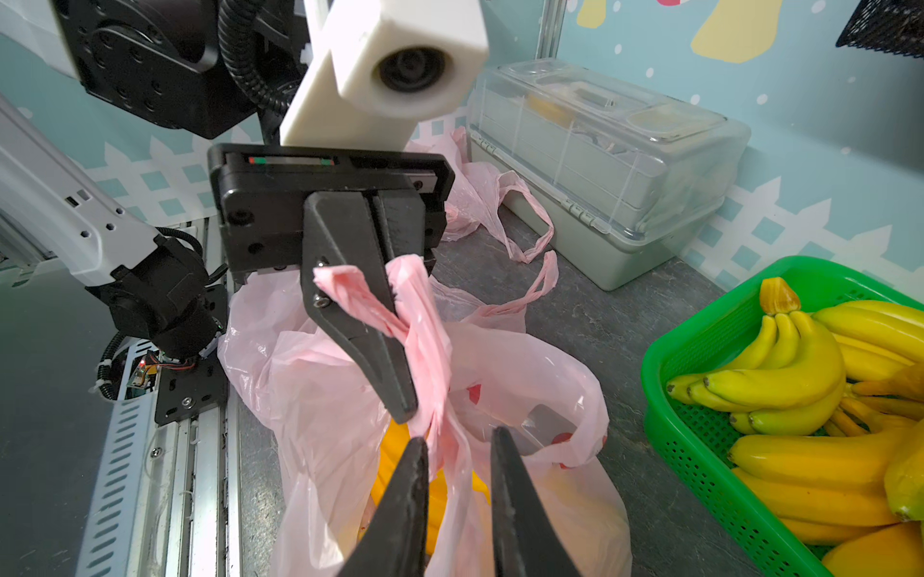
<question>How much farther forward along the gripper's axis is the yellow banana seen at (813, 461) than the fingertips?</question>
<answer>4.5in forward.</answer>
<question>How much farther forward along the gripper's axis is the green basket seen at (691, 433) than the fingertips?</question>
<answer>5.2in forward.</answer>
<question>How far must the arm move sideways so the gripper is aligned with the green basket?</question>
<answer>About 7.9in to the right.</answer>
